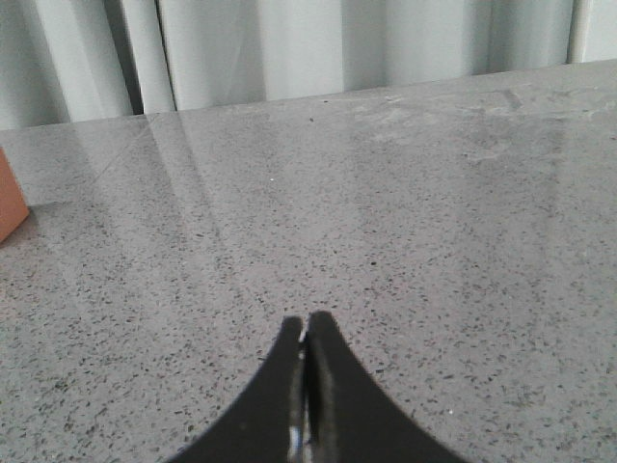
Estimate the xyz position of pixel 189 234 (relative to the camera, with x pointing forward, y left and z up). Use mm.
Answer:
(331, 81, -10)

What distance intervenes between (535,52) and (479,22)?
8.4 centimetres

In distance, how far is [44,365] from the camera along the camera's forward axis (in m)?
0.231

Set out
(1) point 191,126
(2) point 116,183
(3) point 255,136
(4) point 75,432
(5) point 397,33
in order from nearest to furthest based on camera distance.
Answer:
(4) point 75,432 < (2) point 116,183 < (3) point 255,136 < (1) point 191,126 < (5) point 397,33

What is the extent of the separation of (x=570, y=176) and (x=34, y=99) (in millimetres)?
665

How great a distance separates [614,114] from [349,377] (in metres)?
0.474

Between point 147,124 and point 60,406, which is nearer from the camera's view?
point 60,406

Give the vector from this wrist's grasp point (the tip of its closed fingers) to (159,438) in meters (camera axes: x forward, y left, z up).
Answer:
(0.070, 0.060, -0.053)

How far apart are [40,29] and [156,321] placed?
0.537m

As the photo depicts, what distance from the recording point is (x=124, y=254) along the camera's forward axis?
318mm

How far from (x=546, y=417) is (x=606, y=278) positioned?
10.0 centimetres

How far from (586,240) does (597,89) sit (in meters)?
0.327

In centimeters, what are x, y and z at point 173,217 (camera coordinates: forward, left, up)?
(35.9, 10.0, 0.2)

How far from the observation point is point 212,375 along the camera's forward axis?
0.696 feet

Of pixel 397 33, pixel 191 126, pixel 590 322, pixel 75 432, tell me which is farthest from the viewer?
pixel 397 33

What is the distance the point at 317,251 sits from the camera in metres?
0.293

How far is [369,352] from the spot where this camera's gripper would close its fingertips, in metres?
0.105

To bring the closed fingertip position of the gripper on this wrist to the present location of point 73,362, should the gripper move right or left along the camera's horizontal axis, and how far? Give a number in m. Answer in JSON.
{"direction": "left", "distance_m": 0.114}

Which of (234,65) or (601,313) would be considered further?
(234,65)

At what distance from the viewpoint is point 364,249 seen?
28.9 cm

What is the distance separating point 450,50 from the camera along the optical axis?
62.3cm

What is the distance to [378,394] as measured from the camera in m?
0.078

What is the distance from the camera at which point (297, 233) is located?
0.316m

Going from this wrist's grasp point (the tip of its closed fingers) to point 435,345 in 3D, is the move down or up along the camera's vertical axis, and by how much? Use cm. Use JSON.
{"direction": "down", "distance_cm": 2.4}

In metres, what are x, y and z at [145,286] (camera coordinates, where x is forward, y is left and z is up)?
(0.280, 0.094, -0.039)

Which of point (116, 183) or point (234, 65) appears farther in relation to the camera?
point (234, 65)

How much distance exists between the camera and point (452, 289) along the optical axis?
0.246 meters
